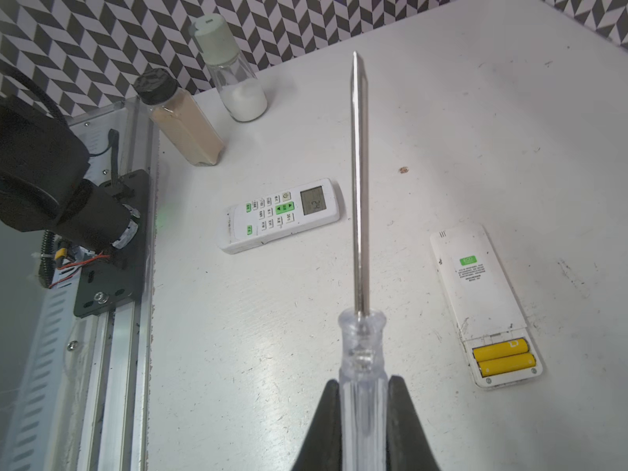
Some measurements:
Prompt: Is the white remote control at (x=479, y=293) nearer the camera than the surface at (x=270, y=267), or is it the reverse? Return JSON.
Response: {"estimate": "white remote control at (x=479, y=293)"}

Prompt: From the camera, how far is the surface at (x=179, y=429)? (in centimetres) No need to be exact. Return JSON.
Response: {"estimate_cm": 25}

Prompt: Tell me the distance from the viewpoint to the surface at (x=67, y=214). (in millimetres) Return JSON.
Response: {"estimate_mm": 321}

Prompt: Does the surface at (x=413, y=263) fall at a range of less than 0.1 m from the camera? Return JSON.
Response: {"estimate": false}

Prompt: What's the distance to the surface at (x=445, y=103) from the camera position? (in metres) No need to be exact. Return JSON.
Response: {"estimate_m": 0.37}

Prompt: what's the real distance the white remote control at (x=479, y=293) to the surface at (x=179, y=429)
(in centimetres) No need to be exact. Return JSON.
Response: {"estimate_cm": 29}

